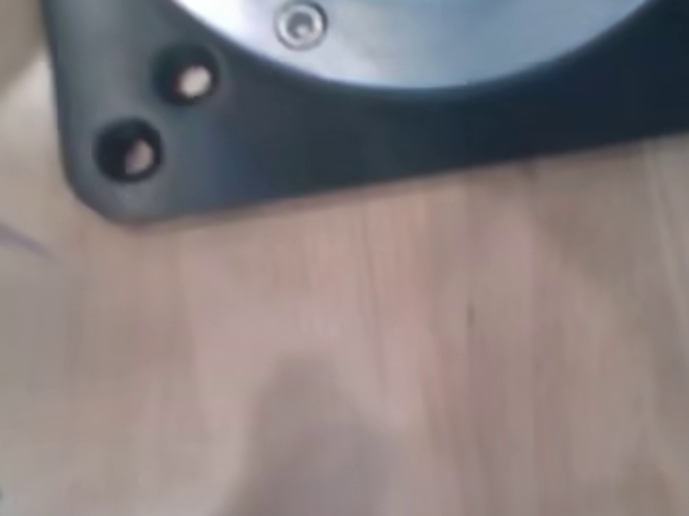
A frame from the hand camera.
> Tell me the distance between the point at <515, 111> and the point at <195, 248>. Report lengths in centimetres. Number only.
6
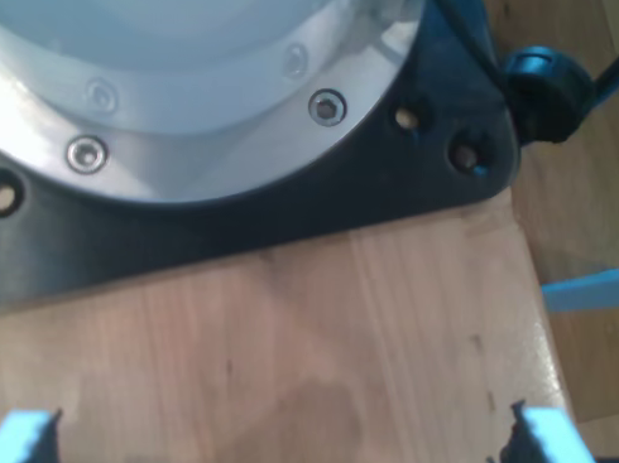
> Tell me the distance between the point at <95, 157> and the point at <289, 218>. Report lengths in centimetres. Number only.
4
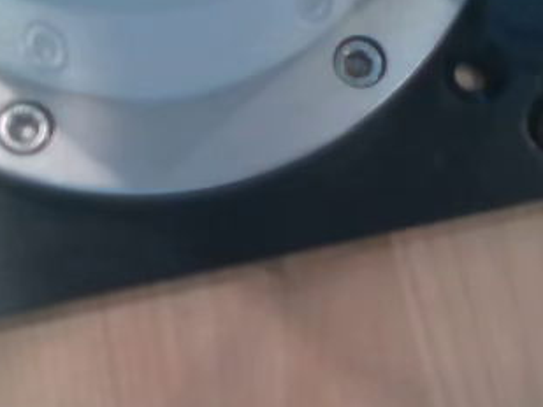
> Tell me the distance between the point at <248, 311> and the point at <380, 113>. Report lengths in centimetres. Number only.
4
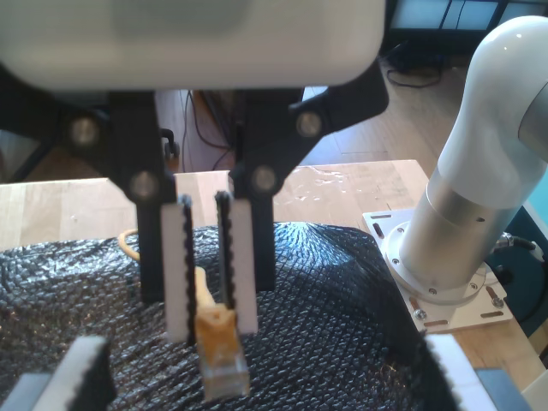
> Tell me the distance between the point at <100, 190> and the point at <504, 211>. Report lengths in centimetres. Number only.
48
